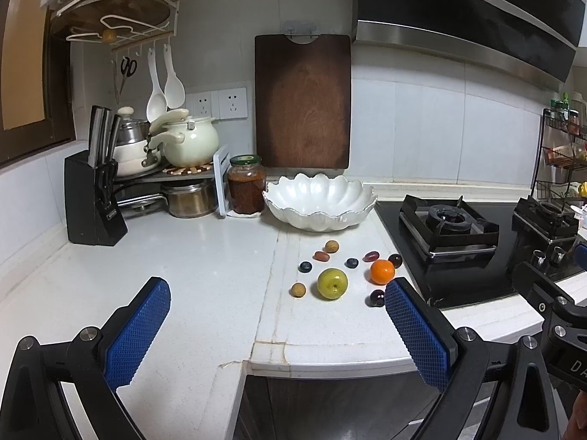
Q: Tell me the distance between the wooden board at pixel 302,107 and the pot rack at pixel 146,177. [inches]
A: 18.2 in
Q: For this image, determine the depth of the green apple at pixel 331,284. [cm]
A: 37.2 cm
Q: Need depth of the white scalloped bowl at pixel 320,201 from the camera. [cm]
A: 73.8 cm
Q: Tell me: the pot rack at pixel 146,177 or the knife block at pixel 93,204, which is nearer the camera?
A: The knife block
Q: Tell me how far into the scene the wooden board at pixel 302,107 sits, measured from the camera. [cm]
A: 68.5 cm
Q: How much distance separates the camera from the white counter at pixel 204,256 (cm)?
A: 51.4 cm
